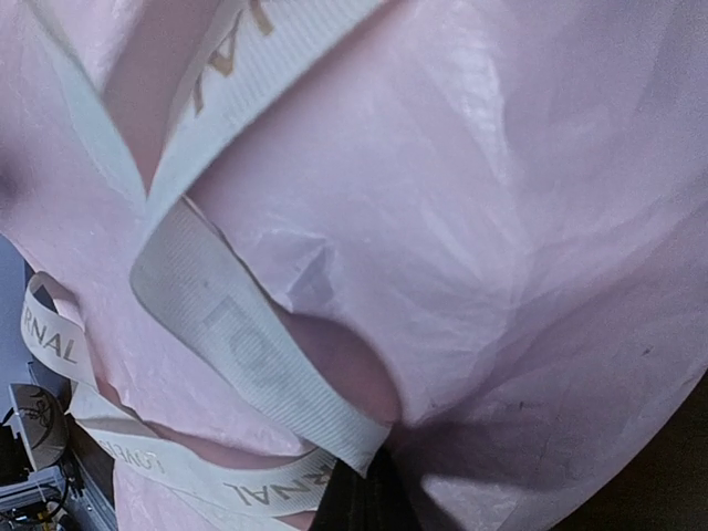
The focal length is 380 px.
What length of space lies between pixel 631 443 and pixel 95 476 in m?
0.474

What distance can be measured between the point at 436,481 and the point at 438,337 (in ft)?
0.130

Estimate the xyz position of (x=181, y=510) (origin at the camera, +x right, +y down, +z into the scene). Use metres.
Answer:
(-0.079, 0.110, 0.128)

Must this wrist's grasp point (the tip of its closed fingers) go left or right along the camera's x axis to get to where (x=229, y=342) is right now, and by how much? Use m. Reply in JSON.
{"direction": "left", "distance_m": 0.031}

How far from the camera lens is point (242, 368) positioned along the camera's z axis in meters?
0.080

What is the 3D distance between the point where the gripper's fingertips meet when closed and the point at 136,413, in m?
0.106

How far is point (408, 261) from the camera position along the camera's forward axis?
0.069 metres

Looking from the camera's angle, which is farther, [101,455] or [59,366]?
[101,455]

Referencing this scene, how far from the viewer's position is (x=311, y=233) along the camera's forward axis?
76mm

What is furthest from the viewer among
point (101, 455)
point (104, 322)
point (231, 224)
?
point (101, 455)

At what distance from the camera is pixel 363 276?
0.240 ft

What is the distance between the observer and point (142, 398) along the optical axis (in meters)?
0.127

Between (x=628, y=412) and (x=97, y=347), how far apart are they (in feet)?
0.622

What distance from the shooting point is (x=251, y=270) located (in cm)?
8.0

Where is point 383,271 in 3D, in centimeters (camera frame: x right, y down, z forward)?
(0.5, 0.2, 7.2)

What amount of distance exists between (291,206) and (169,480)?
0.128m

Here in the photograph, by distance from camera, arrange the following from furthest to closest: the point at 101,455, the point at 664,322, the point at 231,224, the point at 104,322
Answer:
the point at 101,455
the point at 104,322
the point at 231,224
the point at 664,322

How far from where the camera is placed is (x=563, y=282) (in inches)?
2.37

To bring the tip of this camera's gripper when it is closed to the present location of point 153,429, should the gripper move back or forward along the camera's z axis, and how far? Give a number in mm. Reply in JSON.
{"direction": "forward", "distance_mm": 32}

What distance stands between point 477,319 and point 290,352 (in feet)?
0.124

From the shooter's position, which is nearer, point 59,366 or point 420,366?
point 420,366

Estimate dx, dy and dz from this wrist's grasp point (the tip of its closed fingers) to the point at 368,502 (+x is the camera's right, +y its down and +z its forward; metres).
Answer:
(0.000, -0.005, -0.025)

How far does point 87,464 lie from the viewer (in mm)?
313

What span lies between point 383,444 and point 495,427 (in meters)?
0.026

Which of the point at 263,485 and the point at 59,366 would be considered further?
the point at 59,366

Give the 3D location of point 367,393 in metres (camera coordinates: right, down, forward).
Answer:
(0.002, 0.028, 0.077)

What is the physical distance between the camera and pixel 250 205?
7.9 cm
